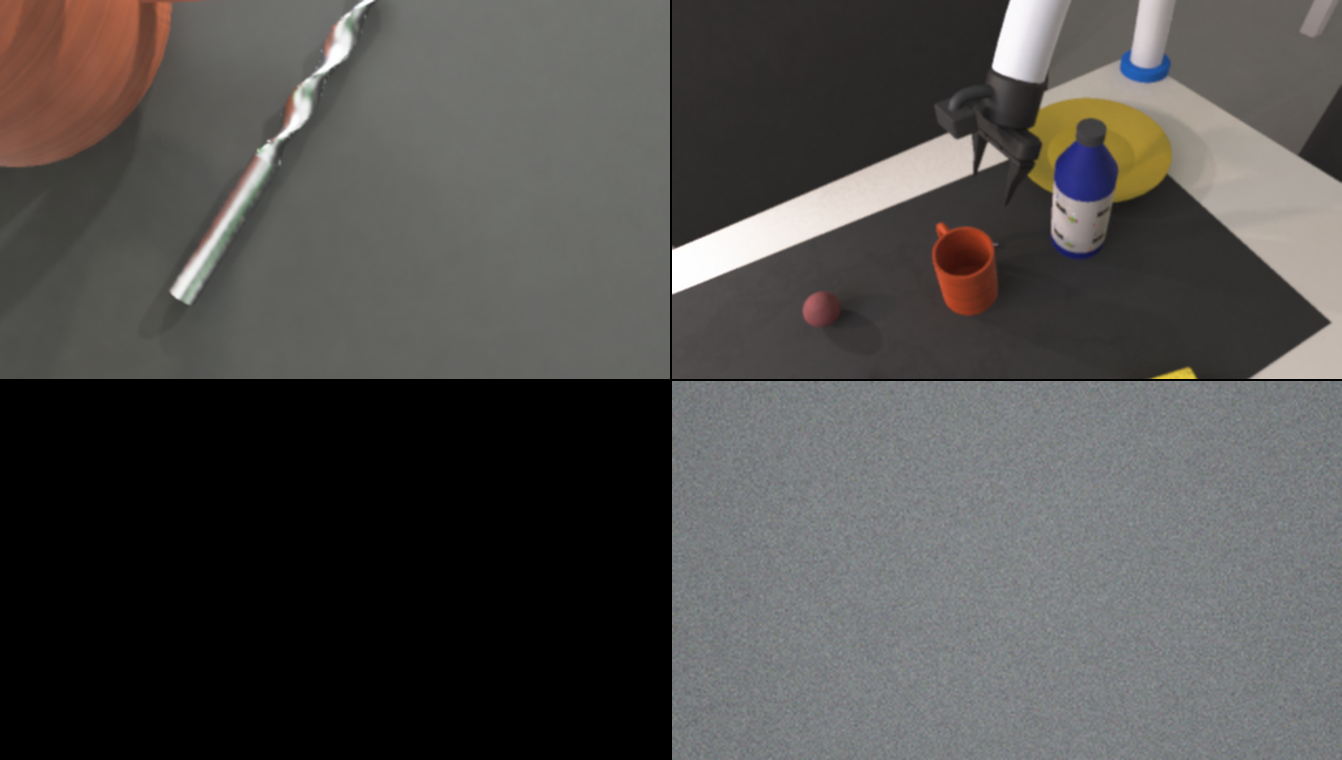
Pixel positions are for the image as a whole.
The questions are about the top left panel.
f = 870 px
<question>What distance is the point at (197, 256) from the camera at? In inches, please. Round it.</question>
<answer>7 inches.</answer>
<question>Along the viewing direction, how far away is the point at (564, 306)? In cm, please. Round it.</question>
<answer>17 centimeters.</answer>
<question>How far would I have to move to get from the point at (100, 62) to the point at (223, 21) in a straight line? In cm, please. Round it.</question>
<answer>4 centimeters.</answer>
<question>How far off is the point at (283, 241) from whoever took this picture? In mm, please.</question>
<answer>174 millimeters.</answer>
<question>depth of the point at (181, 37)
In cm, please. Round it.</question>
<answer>18 centimeters.</answer>
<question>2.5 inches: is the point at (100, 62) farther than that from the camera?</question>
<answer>Yep.</answer>
